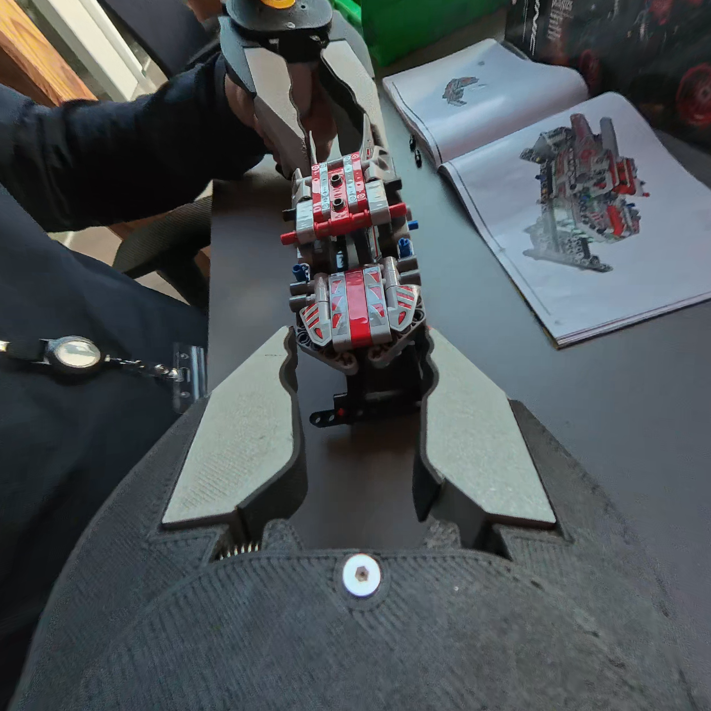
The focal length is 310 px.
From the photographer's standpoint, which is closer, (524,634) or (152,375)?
(524,634)

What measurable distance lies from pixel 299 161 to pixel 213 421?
0.184 meters

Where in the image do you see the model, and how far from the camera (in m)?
(350, 211), 0.144 m

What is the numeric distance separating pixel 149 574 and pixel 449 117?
0.354 metres

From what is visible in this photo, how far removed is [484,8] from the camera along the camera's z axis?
1.269 feet

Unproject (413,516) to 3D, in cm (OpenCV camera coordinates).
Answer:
(2.9, 7.9, 15.2)

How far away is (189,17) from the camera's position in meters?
1.133

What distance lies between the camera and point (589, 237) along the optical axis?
197 mm

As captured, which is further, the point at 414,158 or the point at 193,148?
the point at 193,148

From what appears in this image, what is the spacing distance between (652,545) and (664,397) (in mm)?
66

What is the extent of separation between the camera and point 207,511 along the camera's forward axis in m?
0.063

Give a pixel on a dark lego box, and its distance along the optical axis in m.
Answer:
[634, 45], 0.216 m

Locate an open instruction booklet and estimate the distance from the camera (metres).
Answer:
(586, 211), 0.207 metres

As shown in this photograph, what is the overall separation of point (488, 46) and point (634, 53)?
0.624 feet

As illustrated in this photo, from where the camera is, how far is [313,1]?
0.231 meters

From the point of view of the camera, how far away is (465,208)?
0.801 ft

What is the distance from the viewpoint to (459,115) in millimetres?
276

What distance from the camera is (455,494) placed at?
6.6cm

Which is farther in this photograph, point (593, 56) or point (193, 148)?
point (193, 148)

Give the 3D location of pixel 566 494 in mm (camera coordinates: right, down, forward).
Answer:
(44, 29, 65)
